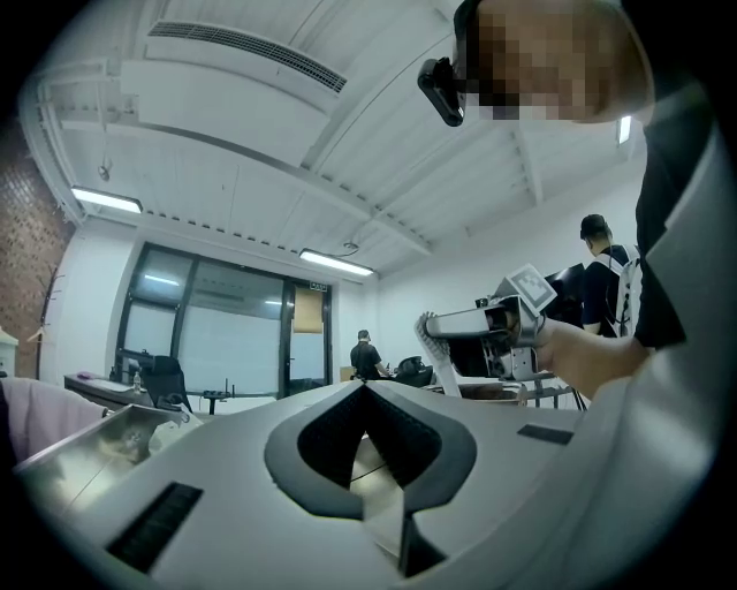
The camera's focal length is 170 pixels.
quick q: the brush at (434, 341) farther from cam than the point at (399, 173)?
no
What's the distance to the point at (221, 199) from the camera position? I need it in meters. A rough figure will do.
approximately 1.67 meters
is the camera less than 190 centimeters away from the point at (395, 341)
no
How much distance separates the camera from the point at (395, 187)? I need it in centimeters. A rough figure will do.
approximately 187 centimeters
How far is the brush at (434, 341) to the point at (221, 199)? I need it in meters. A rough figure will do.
approximately 2.73 meters
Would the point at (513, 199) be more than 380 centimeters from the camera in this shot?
no
